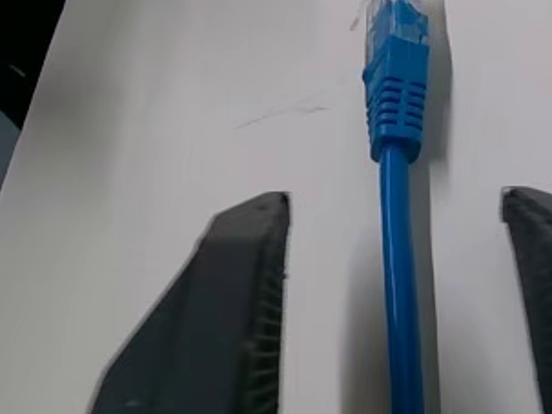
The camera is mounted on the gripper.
Would you say the point at column 299, row 104 or the point at column 399, row 179 is farther from the camera? Answer: the point at column 299, row 104
whether the point at column 183, row 316 is farther from the viewer than the point at column 361, row 327 Answer: no
From this vantage point, how far off is the point at column 430, row 303? Answer: 11.2 centimeters
If I'm looking through this camera, how far away is the point at column 95, row 33? Answer: 21.7 centimeters
How far away from the viewer does the point at column 215, row 327 sit? Answer: 7.0 centimeters
